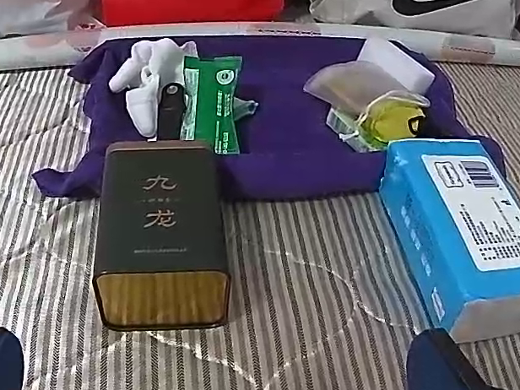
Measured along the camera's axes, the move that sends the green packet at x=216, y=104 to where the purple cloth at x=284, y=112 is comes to 66 mm to the right, 1 mm down and 40 mm forward.
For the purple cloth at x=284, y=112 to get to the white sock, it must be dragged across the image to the left.
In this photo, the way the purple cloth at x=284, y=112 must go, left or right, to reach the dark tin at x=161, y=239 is left.
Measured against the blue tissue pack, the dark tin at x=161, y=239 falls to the left in the image.
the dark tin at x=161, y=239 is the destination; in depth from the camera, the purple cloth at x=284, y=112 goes closer
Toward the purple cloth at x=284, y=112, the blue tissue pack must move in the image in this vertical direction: up.
